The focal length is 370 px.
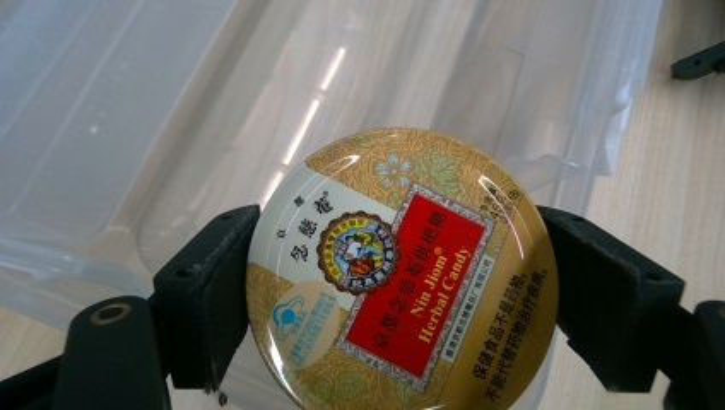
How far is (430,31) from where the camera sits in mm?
248

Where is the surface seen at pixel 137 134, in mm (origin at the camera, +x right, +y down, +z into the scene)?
(-136, -43, 222)

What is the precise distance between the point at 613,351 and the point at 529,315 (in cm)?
1.6

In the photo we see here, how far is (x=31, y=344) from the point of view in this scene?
19.3cm

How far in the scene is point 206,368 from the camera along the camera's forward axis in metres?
0.07

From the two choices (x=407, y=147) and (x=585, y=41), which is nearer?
(x=407, y=147)

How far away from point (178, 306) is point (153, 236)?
0.17 m

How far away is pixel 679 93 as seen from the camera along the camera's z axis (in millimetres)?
242

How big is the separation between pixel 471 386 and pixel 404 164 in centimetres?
4.9

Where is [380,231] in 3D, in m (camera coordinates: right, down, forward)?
(0.004, 0.006, 0.080)

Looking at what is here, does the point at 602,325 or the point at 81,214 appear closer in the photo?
the point at 602,325

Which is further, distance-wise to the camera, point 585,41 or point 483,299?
point 585,41

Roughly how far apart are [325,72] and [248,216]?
0.17 m

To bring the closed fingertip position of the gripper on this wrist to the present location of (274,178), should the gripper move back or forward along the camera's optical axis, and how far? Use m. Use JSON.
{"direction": "forward", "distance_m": 0.105}

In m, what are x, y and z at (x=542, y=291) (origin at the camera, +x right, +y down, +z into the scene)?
(0.039, 0.019, 0.080)

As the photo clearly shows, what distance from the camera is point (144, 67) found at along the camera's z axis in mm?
233

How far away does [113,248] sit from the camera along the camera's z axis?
0.20 metres

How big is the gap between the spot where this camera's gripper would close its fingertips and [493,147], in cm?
14.1

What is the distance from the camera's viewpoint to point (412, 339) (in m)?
0.08

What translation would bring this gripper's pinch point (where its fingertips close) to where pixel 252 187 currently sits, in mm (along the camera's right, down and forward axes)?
(-74, -18, 103)

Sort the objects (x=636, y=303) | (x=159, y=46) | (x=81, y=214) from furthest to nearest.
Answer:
1. (x=159, y=46)
2. (x=81, y=214)
3. (x=636, y=303)

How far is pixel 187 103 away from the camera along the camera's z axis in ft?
0.75

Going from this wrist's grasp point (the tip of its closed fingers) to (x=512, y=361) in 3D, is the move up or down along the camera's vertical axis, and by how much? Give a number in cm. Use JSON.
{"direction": "down", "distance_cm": 2.5}

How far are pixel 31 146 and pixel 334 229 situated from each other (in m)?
0.24

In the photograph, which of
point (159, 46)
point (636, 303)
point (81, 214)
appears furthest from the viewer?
point (159, 46)

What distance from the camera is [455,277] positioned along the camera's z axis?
79 mm

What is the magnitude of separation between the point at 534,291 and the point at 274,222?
5.8 centimetres
